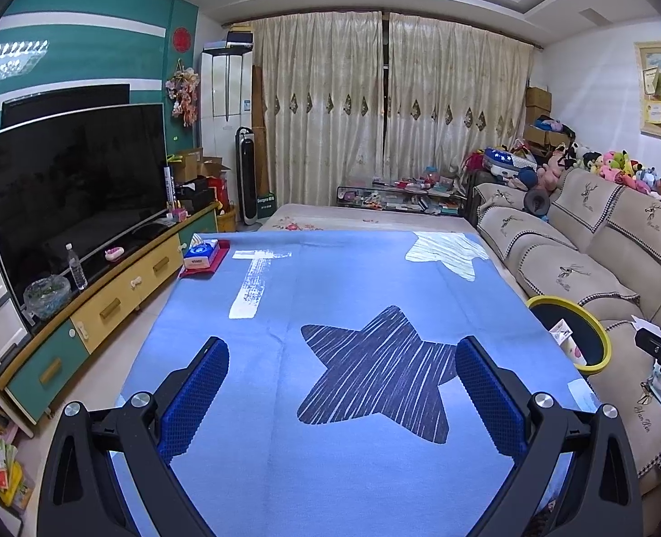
Check if point (186, 147) is closer to camera than point (512, 387). True or false?
False
What's the distance from my viewpoint to point (325, 187)?
9.5 feet
What's the spatial distance between point (478, 102) and point (397, 155)?
3.6 feet
What's the distance from my viewpoint to point (478, 102)?
7.2 feet
